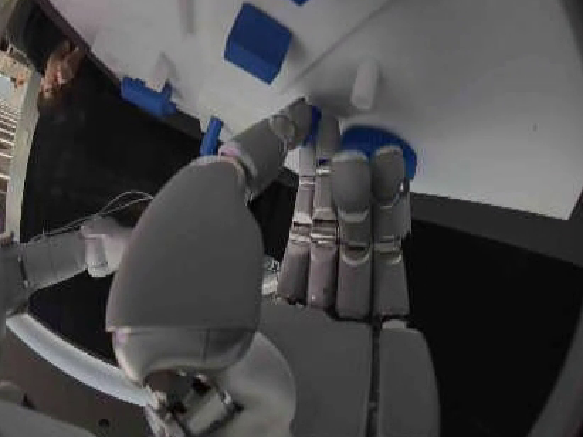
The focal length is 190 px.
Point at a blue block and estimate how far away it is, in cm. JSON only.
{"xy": [256, 43], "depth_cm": 5.8}
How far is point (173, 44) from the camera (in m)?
0.108
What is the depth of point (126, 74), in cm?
16.2
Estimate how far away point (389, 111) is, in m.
0.086
